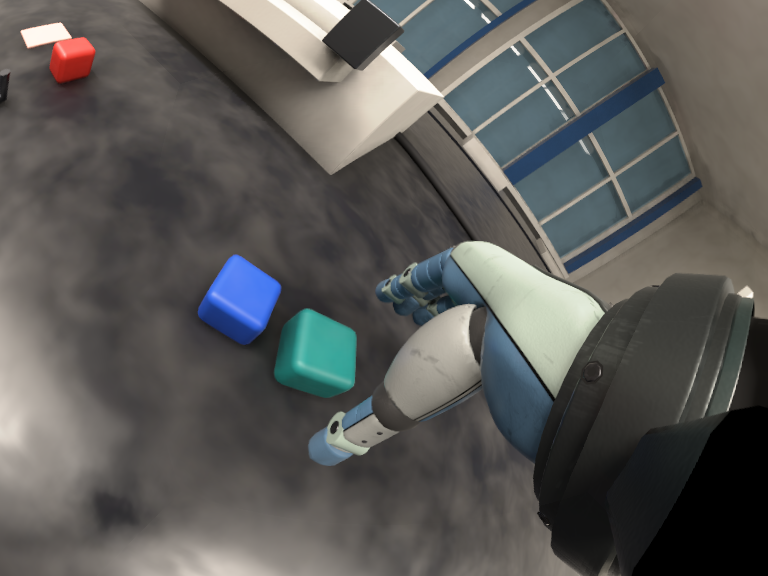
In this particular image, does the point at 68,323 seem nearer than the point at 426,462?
Yes

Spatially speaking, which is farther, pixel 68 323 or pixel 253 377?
pixel 253 377

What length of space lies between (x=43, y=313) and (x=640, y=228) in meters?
4.370

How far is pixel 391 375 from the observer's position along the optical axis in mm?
88

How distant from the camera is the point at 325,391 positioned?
158 mm

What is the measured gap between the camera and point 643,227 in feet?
8.988

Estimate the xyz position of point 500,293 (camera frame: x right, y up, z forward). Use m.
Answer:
(0.030, -0.001, 0.074)

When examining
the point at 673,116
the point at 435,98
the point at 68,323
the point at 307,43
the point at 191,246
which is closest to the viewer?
the point at 68,323

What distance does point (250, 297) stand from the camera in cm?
13.8

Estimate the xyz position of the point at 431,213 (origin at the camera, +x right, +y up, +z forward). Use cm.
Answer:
(7.7, 12.1, 47.7)

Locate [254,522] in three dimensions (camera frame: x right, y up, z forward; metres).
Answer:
(-0.061, -0.111, 0.103)

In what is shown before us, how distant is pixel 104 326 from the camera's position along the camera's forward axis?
0.096 m

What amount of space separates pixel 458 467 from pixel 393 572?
0.114 m

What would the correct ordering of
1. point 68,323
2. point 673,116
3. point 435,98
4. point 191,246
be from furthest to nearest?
point 673,116, point 435,98, point 191,246, point 68,323

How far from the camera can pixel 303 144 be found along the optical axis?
29.1 cm

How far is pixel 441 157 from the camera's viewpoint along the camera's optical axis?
0.811 m

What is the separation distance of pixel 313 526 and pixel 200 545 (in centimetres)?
6.1

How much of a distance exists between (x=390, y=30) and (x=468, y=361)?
22.5 cm

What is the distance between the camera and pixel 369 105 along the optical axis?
25.3cm

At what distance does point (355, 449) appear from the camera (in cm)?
10.4

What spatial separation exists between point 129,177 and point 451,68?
358.6 centimetres

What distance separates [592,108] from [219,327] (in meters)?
3.693

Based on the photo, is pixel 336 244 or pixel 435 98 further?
pixel 435 98
